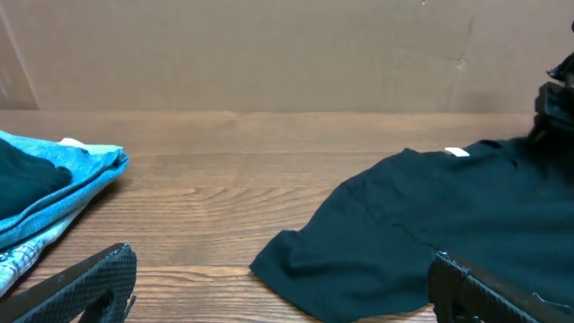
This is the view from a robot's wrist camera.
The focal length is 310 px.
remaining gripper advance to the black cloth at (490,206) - 9.4 inches
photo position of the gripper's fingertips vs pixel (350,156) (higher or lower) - lower
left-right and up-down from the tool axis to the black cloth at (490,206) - right 9.9 inches; down 6.0 inches
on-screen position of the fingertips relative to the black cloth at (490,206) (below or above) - below
